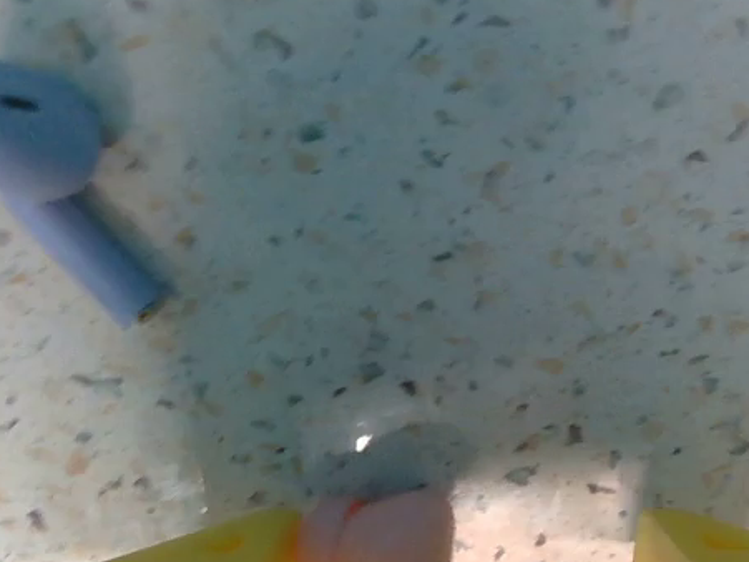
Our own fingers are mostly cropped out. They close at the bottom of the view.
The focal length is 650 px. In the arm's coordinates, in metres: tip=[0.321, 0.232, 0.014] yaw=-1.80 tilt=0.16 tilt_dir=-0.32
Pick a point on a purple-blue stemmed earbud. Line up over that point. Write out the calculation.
Purple-blue stemmed earbud: at (42, 170)
Going straight down, the gripper lands at: (468, 542)
Offset right in the image ≈ -0.044 m
Offset up in the image ≈ 0.053 m
Image right, in the arm's axes = (cos(yaw), sin(yaw)) = (cos(-1.80), sin(-1.80)) = (-0.227, -0.974)
Image up, in the arm's axes = (-sin(yaw), cos(yaw)) = (0.974, -0.227)
Move = offset right · image right + offset up · image up = -0.044 · (-0.227, -0.974) + 0.053 · (0.974, -0.227) = (0.062, 0.031) m
Goal = tip + move = (0.321, 0.232) + (0.062, 0.031) = (0.383, 0.263) m
Distance to move = √(0.062² + 0.031²) = 0.069 m
Already lined up (within 0.02 m)? 0.069 ≥ 0.02, so no
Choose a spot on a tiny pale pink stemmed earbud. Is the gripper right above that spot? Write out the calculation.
Tiny pale pink stemmed earbud: at (376, 561)
Going straight down, the gripper lands at: (468, 542)
Offset right in the image ≈ -0.012 m
Offset up in the image ≈ 0.006 m (as if seen from straight overhead; perspective puts the point's pixel below the landing spot)
Image right, in the arm's axes = (cos(yaw), sin(yaw)) = (cos(-1.80), sin(-1.80)) = (-0.227, -0.974)
Image up, in the arm's axes = (-sin(yaw), cos(yaw)) = (0.974, -0.227)
Move = offset right · image right + offset up · image up = -0.012 · (-0.227, -0.974) + 0.006 · (0.974, -0.227) = (0.009, 0.010) m
Goal = tip + move = (0.321, 0.232) + (0.009, 0.010) = (0.330, 0.242) m
Distance to move = √(0.009² + 0.010²) = 0.013 m
Lined up (within 0.02 m)? 0.013 < 0.02, so yes
